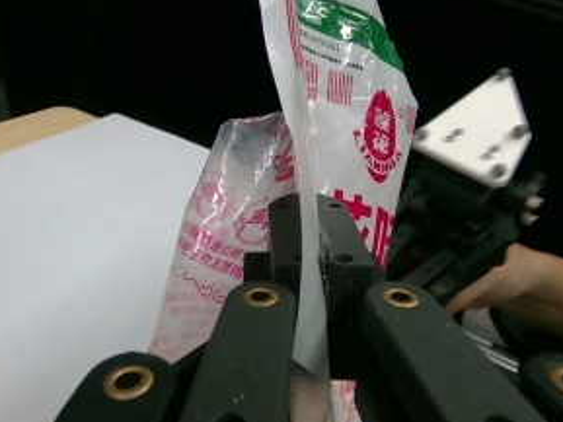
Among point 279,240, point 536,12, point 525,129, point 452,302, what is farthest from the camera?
point 536,12

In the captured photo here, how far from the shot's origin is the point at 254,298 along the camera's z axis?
74 millimetres

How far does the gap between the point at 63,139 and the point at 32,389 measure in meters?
0.365

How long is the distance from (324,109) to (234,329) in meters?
0.091

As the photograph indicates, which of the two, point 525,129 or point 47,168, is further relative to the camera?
point 47,168

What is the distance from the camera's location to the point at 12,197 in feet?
1.357

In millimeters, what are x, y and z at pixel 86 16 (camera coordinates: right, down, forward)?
(-625, -625, 1315)

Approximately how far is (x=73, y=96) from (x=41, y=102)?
146 millimetres

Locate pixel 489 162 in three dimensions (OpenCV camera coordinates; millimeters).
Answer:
(108, -25, 222)

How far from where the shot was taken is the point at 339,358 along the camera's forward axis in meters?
0.082

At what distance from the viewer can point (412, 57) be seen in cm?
117.2

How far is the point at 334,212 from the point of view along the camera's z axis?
104mm

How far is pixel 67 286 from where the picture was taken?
1.115 ft

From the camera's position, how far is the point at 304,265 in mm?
82

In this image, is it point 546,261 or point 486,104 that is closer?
point 486,104

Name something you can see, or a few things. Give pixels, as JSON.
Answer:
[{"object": "bag", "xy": [341, 86]}]

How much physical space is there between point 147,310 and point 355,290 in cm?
29.8

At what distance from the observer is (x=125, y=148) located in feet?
1.826
